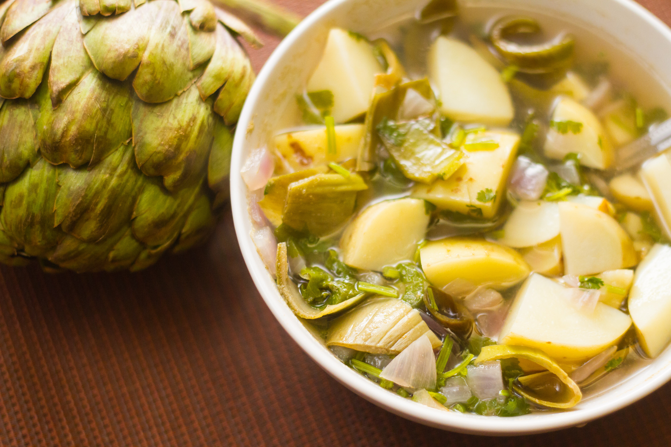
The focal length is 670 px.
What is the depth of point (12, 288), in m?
0.25
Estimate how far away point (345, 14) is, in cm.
23.0
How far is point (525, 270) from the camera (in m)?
0.22
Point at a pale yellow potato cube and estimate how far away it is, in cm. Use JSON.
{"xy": [476, 178], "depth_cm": 22.0}
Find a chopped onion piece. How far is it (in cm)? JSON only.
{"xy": [413, 366], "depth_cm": 20.5}
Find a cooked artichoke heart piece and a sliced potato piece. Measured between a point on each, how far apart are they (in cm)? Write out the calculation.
Cooked artichoke heart piece: pixel (380, 328), depth ≈ 20.6 cm
Sliced potato piece: pixel (560, 323), depth ≈ 21.2 cm
Difference in the image plane ≈ 5.8 cm
Depth difference = 21.2 − 20.6 = 0.6 cm
Total distance = √(difference in the image plane² + depth difference²) = √(5.8² + 0.6²) = 5.8 cm
